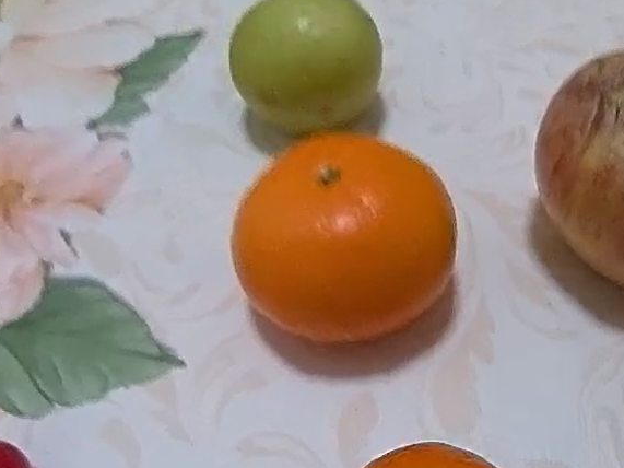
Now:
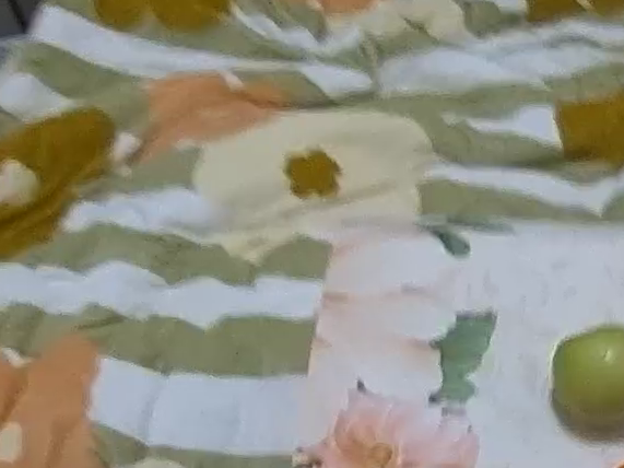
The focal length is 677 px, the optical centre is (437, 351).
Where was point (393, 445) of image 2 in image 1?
[26, 180]
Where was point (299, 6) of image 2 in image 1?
out of view
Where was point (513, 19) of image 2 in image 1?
out of view
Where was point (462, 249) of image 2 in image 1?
out of view
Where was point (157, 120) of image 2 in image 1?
out of view
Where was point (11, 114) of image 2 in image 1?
out of view
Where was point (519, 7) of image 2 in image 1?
out of view
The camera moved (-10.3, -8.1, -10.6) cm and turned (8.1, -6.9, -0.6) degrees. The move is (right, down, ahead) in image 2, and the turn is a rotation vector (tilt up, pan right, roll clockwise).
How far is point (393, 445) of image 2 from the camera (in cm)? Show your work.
Same point in image 1: (26, 180)
Lens distortion: too large to triangulate
Depth ~ 34.3 cm
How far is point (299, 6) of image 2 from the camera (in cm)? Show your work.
Same point in image 1: out of view, so can't triangulate
Depth ~ 95.3 cm
